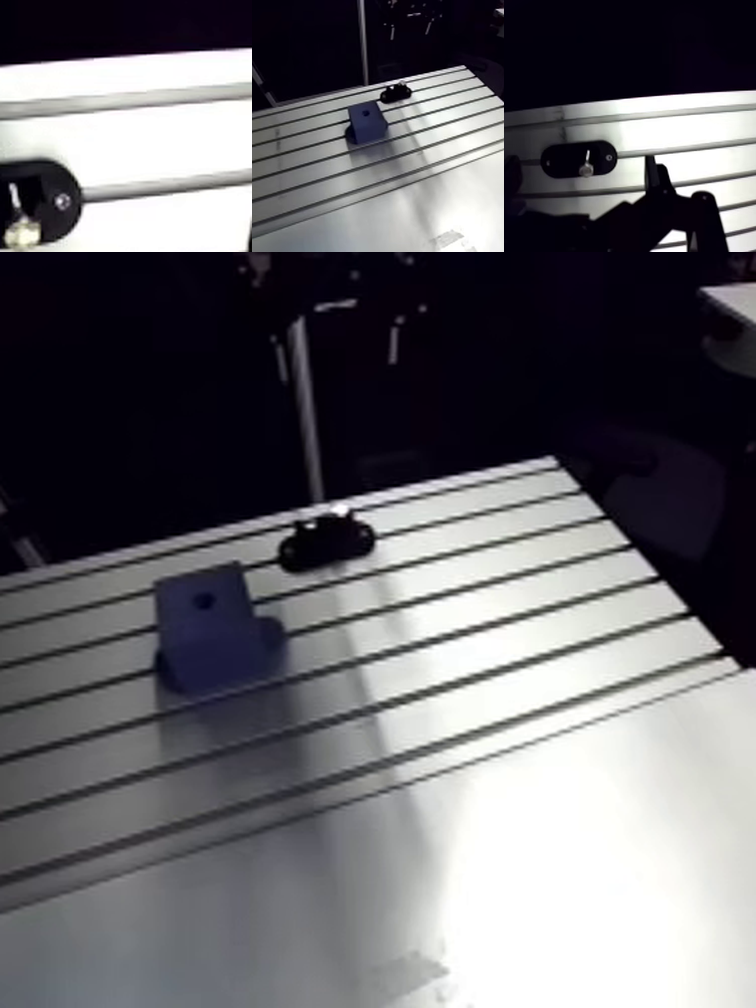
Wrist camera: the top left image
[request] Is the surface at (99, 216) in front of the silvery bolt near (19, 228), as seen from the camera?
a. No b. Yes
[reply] a
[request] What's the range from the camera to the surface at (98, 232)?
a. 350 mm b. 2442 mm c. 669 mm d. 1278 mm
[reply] a
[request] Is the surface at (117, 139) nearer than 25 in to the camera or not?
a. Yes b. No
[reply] a
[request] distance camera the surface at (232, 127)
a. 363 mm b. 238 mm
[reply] a
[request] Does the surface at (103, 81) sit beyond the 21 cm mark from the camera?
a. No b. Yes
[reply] b
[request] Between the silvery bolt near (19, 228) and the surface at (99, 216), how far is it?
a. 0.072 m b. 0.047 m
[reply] a
